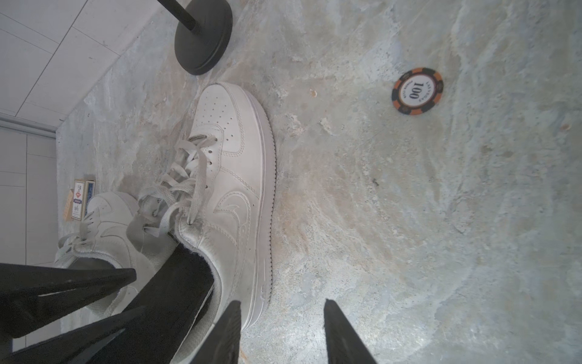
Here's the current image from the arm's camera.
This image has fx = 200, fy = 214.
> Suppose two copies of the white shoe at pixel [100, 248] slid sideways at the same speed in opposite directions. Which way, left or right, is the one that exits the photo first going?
left
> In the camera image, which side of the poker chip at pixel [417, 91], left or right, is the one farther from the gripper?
right
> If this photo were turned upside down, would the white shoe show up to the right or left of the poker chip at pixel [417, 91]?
right
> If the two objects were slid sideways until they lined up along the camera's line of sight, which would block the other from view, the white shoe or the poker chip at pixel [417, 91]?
the poker chip
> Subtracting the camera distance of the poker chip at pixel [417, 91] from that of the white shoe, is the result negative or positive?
positive
